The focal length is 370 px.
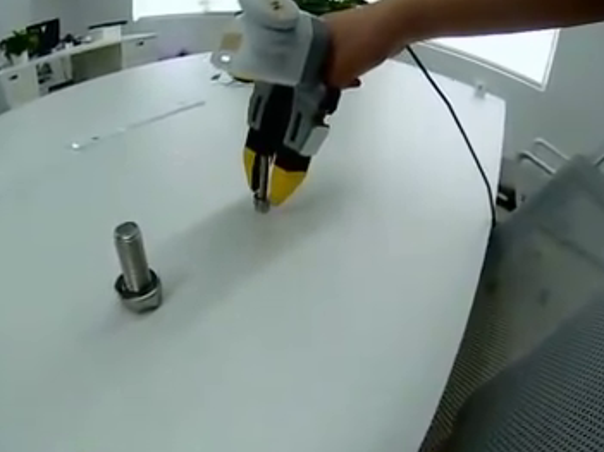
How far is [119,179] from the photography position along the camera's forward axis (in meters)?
0.42

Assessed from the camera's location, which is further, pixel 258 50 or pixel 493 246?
pixel 493 246

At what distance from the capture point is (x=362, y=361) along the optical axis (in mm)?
242

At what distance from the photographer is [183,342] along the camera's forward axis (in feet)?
0.76

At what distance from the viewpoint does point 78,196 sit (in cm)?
38.0

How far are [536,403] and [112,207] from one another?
1.406ft

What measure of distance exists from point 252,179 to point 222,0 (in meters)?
3.60

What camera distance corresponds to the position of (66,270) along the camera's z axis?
0.905 feet

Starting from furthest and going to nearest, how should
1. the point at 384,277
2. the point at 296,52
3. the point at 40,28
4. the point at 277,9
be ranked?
the point at 40,28, the point at 384,277, the point at 296,52, the point at 277,9

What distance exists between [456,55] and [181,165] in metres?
2.51

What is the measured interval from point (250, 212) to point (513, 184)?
60.40 inches

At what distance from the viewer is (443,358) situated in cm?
25.5

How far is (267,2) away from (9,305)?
0.32 metres

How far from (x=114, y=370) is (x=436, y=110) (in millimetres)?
1031

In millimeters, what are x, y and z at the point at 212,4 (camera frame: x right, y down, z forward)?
(-787, -2314, 3143)

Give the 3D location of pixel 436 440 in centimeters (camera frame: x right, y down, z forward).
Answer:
(9.9, 14.2, 20.9)

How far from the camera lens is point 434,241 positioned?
390mm

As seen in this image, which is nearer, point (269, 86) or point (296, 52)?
point (296, 52)

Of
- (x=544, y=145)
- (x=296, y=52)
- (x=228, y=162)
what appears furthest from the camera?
(x=544, y=145)

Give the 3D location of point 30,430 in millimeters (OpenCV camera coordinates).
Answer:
(-169, 120, 153)

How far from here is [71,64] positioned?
2431 millimetres

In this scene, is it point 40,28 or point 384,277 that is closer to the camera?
point 384,277

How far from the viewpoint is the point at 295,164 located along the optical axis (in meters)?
0.33
